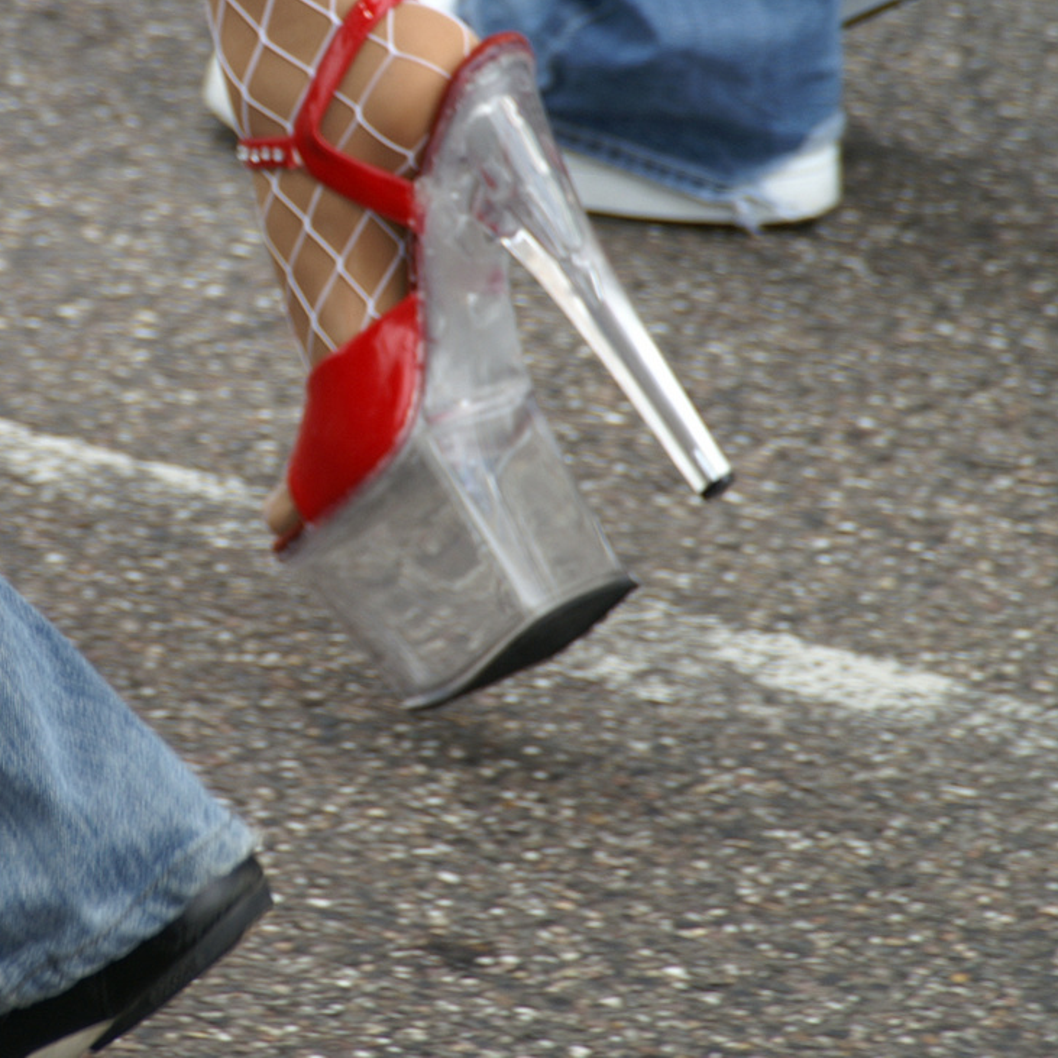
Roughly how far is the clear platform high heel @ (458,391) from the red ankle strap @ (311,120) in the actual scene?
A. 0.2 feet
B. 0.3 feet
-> B
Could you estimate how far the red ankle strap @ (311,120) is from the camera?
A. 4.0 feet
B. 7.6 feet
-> A
